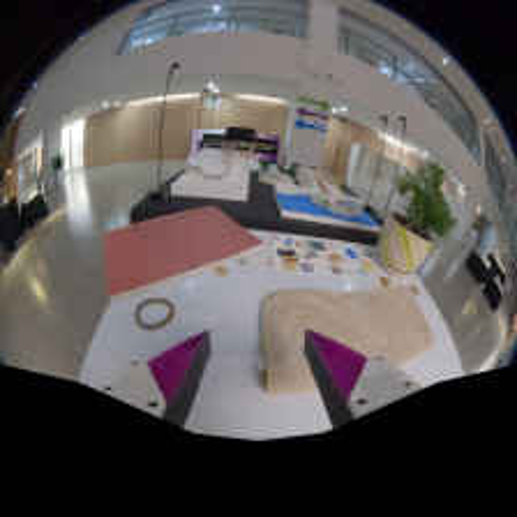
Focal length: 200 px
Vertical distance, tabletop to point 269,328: 0.7 inches
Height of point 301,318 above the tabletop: 0.8 inches
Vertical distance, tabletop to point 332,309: 0.8 inches
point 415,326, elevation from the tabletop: 0.7 inches
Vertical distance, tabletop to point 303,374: 0.8 inches
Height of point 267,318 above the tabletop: 0.6 inches
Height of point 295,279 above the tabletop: 0.0 inches
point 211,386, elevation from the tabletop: 0.0 inches
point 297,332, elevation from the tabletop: 0.8 inches
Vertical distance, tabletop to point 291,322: 0.9 inches
